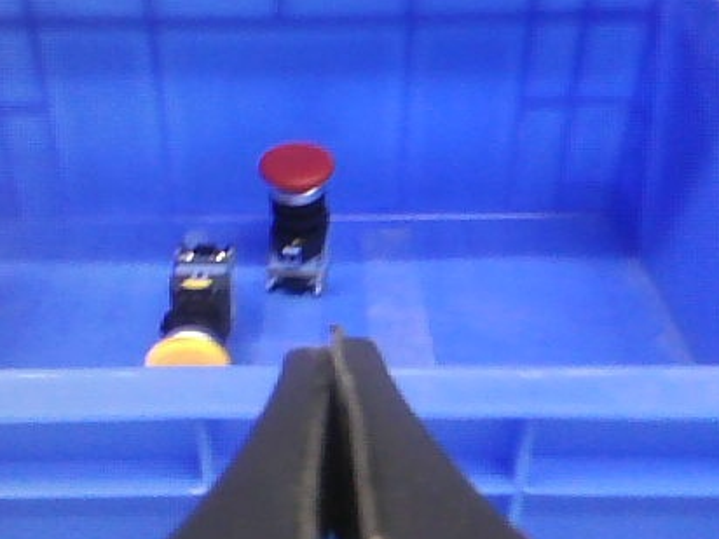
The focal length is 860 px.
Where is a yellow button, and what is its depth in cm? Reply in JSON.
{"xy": [191, 347], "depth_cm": 38.5}
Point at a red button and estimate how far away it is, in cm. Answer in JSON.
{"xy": [295, 170], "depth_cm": 42.8}
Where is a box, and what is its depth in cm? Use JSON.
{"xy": [234, 395], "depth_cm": 17.8}
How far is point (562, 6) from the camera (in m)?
0.450
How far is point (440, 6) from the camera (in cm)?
45.0
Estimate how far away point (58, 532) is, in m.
0.203
